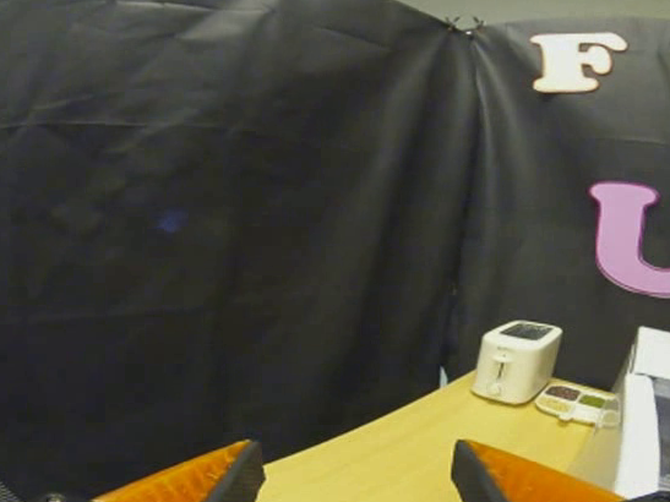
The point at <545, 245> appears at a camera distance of seventy-nine centimetres.
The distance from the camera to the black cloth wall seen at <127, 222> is fifty-six centimetres.
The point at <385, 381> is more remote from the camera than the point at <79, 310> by thirty-five centimetres.
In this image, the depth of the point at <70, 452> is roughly fifty centimetres.
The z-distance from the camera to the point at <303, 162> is seventy-one centimetres.
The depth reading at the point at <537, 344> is sixty-three centimetres.
